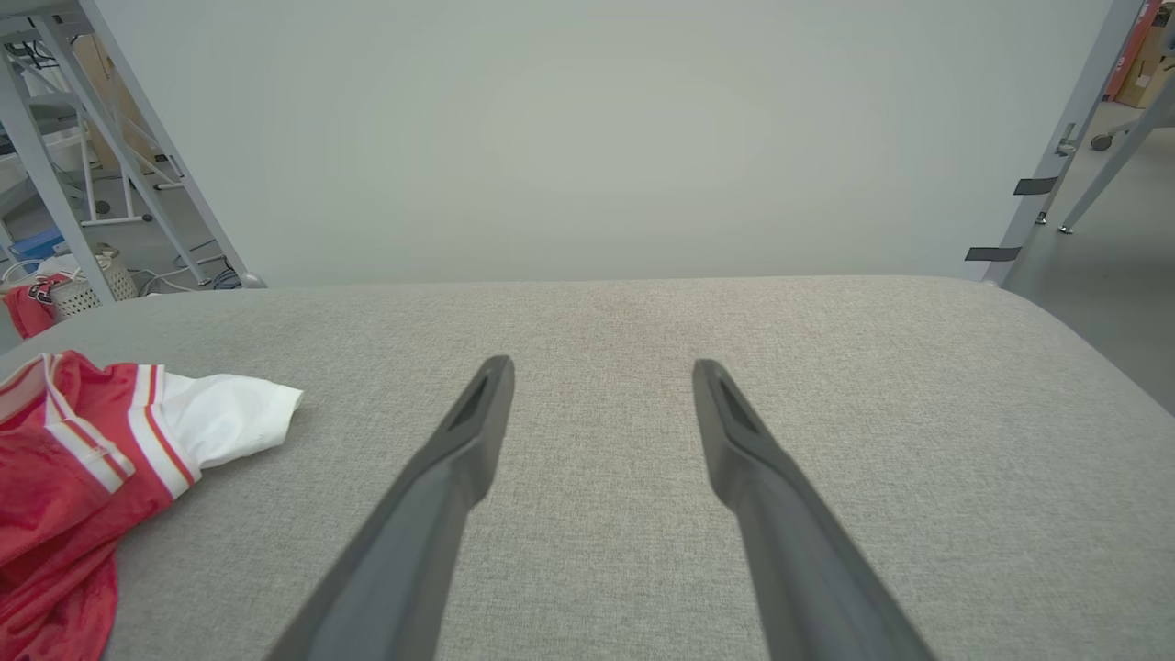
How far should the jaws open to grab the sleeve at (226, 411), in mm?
about 71 millimetres

